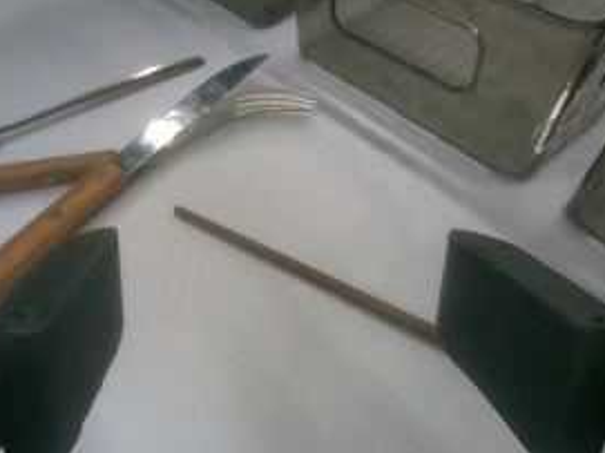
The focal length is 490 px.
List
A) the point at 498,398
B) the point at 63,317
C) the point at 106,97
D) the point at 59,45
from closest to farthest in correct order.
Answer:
1. the point at 63,317
2. the point at 498,398
3. the point at 106,97
4. the point at 59,45

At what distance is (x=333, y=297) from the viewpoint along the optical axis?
197 mm

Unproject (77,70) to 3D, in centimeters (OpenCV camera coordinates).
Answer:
(-14.5, -10.1, 29.6)

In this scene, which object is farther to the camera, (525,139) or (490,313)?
(525,139)

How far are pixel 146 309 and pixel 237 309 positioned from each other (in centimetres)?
3.8

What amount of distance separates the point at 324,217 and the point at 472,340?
13.2cm

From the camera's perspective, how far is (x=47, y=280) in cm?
7.3

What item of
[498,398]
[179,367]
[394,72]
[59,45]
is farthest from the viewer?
[59,45]

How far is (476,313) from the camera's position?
0.301ft

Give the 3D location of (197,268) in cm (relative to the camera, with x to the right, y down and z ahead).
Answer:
(-4.5, 1.8, 20.5)

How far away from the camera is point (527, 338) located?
0.263ft

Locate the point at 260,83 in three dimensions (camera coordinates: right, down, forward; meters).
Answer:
(-0.025, -0.083, 0.282)

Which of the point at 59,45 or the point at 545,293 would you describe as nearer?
the point at 545,293

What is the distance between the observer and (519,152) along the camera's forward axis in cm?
22.0

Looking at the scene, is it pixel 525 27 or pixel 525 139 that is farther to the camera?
pixel 525 139

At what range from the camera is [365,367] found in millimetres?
180

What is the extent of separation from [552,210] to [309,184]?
10.4 cm

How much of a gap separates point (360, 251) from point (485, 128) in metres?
0.077

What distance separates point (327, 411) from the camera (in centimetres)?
17.0

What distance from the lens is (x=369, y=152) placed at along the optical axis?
24.6cm

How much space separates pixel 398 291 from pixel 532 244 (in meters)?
0.060

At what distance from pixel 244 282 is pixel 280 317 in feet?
0.073

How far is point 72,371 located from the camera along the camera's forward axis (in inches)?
2.71
